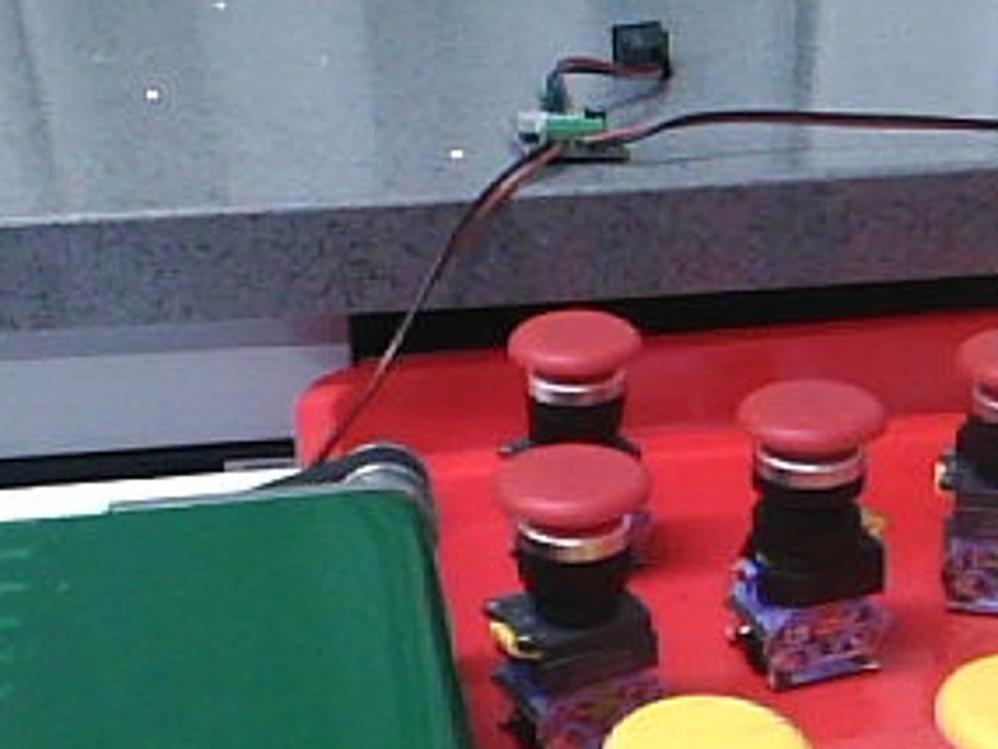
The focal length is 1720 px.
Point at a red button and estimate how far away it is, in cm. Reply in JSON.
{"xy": [558, 488], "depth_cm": 40.7}
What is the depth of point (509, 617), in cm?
42.5
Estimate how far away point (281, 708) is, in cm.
34.1
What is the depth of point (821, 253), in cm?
57.6
